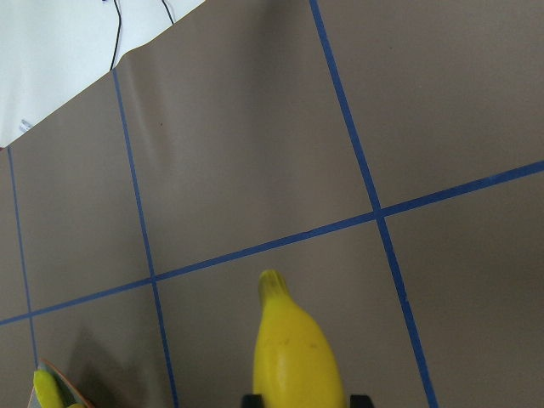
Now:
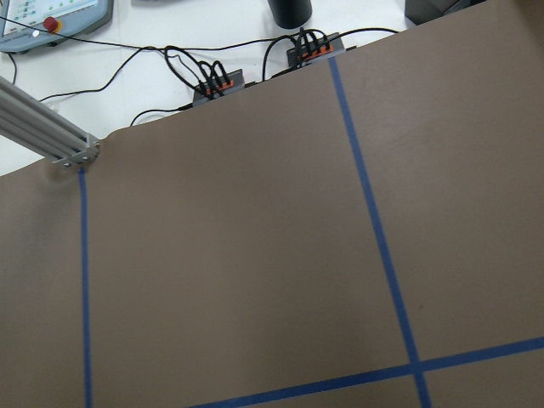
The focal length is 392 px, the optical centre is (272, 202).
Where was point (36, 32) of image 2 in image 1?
out of view
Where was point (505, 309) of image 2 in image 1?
out of view
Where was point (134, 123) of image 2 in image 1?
out of view
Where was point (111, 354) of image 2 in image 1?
[383, 140]
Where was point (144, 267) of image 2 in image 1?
[406, 44]
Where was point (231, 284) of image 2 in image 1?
[534, 33]
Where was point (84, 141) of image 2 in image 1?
out of view
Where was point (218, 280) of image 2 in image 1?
[512, 33]
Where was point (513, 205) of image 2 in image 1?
out of view
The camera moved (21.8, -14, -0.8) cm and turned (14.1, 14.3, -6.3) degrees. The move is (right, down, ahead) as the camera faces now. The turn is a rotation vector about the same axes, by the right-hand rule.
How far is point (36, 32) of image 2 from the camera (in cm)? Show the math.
Match in image 1: out of view, so can't triangulate
Estimated depth ≈ 85.2 cm
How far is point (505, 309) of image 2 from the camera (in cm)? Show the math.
Match in image 1: out of view, so can't triangulate
Estimated depth ≈ 39.7 cm
